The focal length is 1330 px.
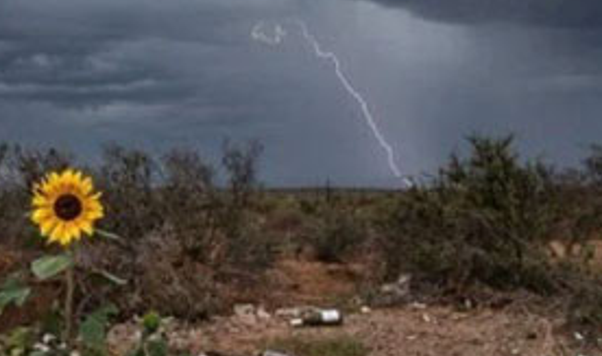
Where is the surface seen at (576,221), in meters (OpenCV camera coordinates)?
(3.92, 0.62, 19.00)

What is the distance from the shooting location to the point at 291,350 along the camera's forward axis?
11.7 m

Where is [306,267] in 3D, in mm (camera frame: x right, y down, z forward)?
(71, 1188, 17666)

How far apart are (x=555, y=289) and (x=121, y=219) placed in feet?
16.0

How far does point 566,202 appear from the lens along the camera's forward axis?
63.5 feet

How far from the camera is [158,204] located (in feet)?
50.0

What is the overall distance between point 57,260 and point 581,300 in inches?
344

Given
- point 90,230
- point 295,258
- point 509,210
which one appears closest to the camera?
point 90,230

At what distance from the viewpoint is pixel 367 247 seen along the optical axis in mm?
16748

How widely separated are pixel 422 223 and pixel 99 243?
3676 millimetres

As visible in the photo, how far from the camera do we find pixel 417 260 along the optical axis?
14.8 meters

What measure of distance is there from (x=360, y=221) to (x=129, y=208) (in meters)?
4.82

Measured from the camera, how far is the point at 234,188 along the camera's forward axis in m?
16.2

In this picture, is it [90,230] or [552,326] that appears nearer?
[90,230]

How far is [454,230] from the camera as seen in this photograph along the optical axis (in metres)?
14.8

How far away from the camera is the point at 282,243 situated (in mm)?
16835

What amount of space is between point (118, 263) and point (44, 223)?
8.79m

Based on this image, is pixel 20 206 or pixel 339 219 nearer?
pixel 20 206

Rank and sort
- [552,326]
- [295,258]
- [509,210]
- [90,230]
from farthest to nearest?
[295,258] > [509,210] > [552,326] > [90,230]

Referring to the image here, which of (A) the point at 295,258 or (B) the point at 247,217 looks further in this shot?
(A) the point at 295,258

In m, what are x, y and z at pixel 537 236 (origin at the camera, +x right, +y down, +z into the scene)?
(2.65, 0.66, 14.97)

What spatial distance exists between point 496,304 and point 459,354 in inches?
95.7

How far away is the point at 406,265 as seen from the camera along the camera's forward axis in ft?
49.6
